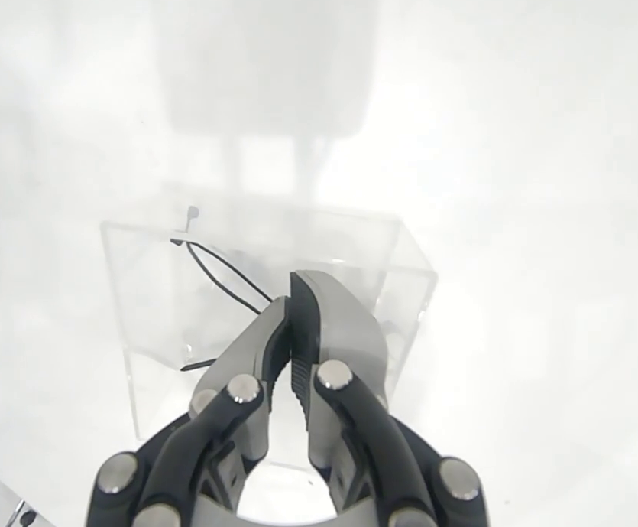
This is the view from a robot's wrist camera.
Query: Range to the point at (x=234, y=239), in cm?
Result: about 14cm
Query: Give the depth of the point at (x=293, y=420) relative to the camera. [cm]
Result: about 18cm
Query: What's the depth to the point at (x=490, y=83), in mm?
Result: about 113mm
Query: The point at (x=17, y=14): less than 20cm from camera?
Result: yes
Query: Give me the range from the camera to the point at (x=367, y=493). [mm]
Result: about 66mm
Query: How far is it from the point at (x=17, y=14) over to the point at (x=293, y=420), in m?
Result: about 0.19m
